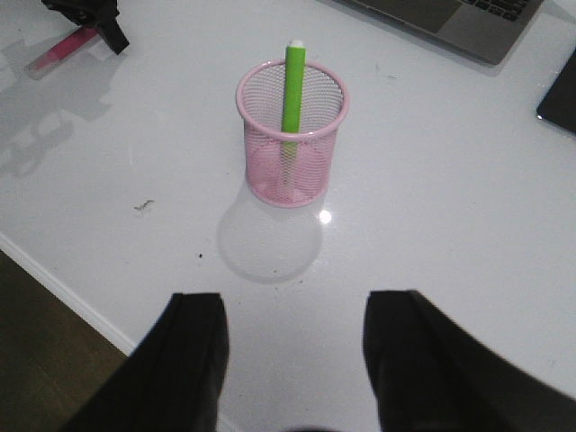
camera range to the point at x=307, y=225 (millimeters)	398
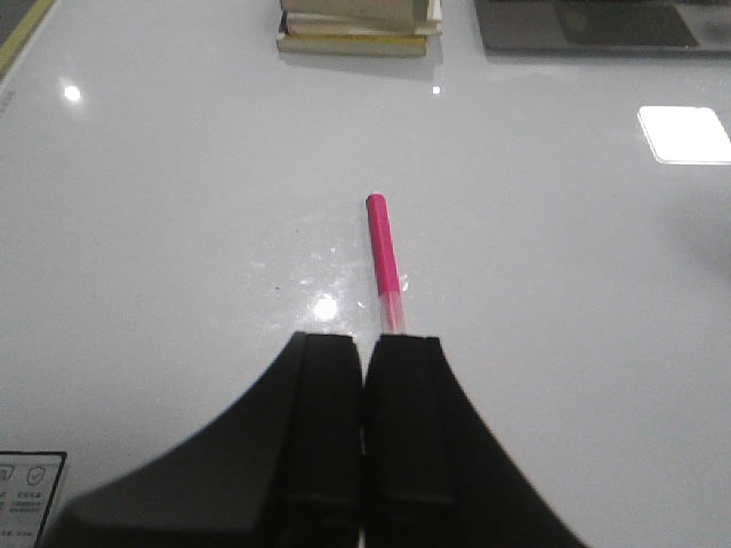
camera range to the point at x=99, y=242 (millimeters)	423
